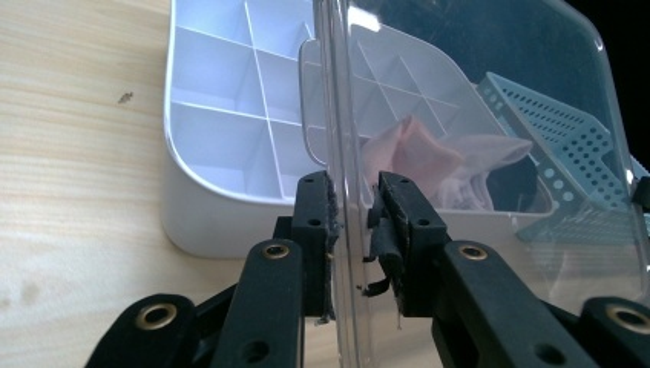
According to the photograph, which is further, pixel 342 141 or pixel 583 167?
pixel 583 167

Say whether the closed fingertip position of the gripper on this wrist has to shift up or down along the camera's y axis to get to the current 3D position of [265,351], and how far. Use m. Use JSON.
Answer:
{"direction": "down", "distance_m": 0.018}

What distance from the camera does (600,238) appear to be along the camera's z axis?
0.858 ft

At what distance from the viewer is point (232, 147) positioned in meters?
0.229

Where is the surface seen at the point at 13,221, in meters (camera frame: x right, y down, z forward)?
(-0.158, 0.019, 0.168)

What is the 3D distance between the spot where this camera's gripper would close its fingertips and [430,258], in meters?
0.040

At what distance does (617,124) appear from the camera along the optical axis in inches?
10.98

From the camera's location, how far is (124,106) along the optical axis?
0.793ft

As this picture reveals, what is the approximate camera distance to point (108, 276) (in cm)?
17.2

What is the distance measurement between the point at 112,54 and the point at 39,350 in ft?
0.725

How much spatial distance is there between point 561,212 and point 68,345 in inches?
13.06

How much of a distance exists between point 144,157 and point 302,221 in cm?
18.7

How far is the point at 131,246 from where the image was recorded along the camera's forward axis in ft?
0.610

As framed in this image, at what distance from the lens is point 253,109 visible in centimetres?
25.0

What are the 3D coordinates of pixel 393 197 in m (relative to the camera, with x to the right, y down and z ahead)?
(0.019, 0.004, 0.091)

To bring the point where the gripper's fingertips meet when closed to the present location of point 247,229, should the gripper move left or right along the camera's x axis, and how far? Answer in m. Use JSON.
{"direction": "left", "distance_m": 0.049}

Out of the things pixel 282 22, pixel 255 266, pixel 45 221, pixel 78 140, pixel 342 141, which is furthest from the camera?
pixel 282 22

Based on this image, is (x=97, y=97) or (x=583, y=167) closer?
(x=97, y=97)

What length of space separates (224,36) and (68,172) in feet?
0.622

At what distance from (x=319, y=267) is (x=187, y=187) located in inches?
3.55

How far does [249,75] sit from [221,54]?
0.026m

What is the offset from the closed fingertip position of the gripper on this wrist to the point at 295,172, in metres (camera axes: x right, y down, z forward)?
(-0.033, -0.016, 0.144)

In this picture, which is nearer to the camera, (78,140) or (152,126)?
(78,140)

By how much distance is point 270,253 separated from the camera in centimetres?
7.1

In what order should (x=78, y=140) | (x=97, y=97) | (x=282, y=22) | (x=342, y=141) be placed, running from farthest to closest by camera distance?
(x=282, y=22) → (x=97, y=97) → (x=78, y=140) → (x=342, y=141)

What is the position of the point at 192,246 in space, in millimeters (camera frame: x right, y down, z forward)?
(-74, 35, 186)

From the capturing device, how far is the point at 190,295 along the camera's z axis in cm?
18.5
